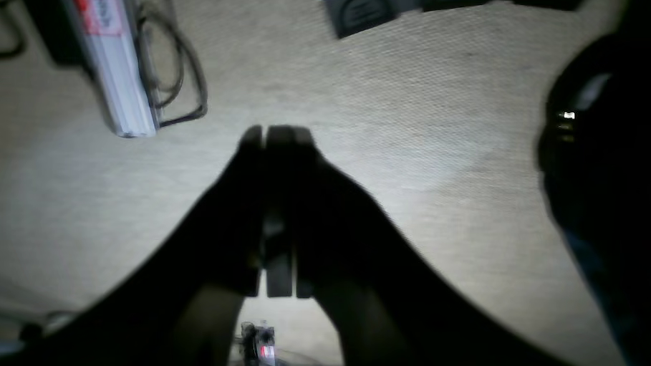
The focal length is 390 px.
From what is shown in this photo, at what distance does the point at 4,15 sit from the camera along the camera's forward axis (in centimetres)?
57.3

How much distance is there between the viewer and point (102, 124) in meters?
0.712

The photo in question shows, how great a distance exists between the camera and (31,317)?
1.273 metres

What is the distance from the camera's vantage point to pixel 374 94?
68.8 cm

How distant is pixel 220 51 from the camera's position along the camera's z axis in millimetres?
614

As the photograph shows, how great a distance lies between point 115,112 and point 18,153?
32.1 cm

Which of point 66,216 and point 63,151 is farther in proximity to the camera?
point 66,216

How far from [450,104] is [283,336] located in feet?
3.306

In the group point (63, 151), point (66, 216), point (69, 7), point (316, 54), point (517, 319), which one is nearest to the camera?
point (69, 7)

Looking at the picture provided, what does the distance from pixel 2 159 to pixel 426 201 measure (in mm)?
918

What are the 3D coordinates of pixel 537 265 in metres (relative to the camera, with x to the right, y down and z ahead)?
(0.553, 0.216, 1.094)

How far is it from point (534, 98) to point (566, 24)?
0.430 feet

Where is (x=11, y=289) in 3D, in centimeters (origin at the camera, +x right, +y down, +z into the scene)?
(-98.2, 33.5, 113.8)

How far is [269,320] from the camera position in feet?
4.225

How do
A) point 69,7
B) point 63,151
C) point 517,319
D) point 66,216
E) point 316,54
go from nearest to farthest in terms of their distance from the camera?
1. point 69,7
2. point 316,54
3. point 63,151
4. point 66,216
5. point 517,319

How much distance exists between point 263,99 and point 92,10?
11.43 inches

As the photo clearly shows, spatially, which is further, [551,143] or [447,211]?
[447,211]

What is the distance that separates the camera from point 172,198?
0.864 meters

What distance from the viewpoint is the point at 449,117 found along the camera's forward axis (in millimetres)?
731

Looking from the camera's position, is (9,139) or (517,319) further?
(517,319)

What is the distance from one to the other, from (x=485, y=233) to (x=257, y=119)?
0.622 meters

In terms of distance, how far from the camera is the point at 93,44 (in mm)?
531

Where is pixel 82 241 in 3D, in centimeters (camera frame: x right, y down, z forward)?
(-63.6, 15.2, 97.2)
